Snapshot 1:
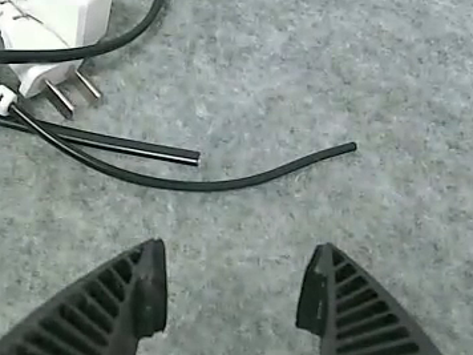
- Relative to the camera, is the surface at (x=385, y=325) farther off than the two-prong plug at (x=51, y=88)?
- nope
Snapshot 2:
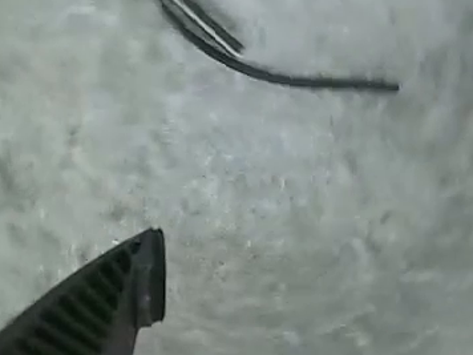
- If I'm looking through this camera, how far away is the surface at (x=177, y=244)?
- 25.0 centimeters
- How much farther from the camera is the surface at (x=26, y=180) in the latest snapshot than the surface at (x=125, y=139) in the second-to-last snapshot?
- 3.4 centimeters
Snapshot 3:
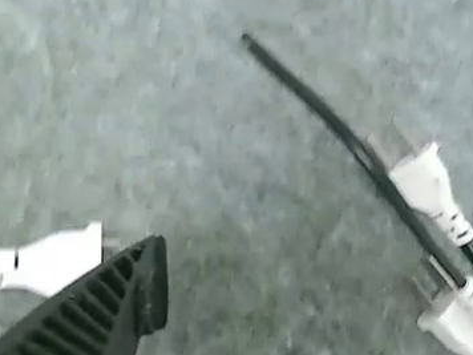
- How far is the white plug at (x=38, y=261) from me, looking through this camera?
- 17.7 centimeters
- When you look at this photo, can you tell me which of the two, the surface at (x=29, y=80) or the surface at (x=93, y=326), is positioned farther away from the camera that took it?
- the surface at (x=29, y=80)
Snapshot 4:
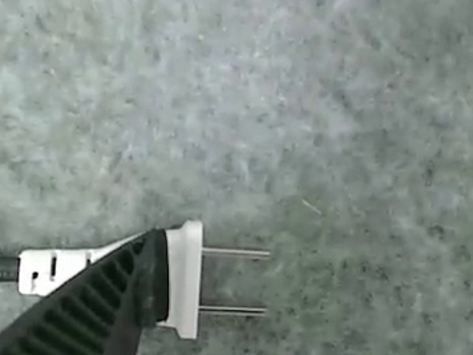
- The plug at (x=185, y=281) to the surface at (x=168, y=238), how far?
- 1.1 centimeters
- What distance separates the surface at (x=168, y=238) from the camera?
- 12.9 centimeters
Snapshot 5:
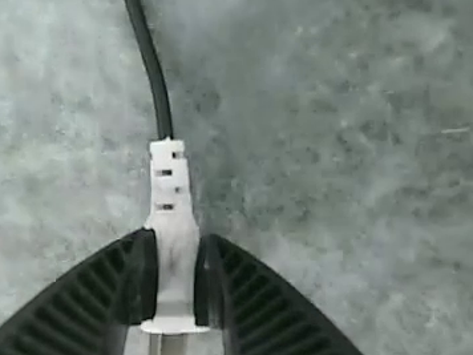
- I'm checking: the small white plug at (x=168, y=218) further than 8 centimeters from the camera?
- yep
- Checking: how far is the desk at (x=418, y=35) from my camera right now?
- 12.9 centimeters
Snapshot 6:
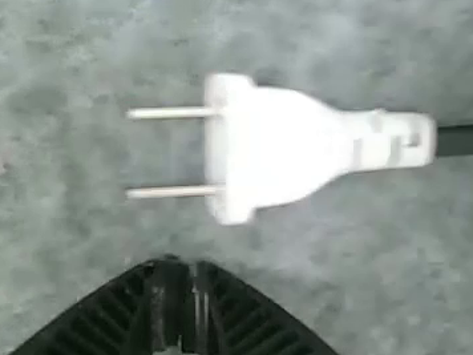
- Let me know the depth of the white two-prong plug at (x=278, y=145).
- 10.3 centimeters
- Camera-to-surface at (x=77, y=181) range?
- 10.9 centimeters
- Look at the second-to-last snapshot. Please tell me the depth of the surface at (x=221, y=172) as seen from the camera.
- 13.9 centimeters
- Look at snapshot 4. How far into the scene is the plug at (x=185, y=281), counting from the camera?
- 13.3 centimeters
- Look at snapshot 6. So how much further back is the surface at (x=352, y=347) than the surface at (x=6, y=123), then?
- 3.5 centimeters
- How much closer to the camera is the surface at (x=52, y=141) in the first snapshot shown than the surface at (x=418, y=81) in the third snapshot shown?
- 6.6 centimeters
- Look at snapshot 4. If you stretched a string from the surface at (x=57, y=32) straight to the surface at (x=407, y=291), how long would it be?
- 10.3 centimeters
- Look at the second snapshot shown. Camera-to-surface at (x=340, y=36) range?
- 23.4 centimeters
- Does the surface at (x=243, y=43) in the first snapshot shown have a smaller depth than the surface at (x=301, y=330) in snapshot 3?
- nope
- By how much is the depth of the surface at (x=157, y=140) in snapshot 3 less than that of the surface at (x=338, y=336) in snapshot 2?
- 6.8 centimeters
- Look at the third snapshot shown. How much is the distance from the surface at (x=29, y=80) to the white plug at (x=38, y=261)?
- 5.9 centimeters
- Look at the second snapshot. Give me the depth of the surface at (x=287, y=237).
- 25.5 centimeters
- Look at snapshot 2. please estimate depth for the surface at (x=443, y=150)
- 25.2 centimeters
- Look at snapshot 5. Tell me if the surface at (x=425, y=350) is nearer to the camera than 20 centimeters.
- yep
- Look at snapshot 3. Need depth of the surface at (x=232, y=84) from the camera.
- 22.2 centimeters
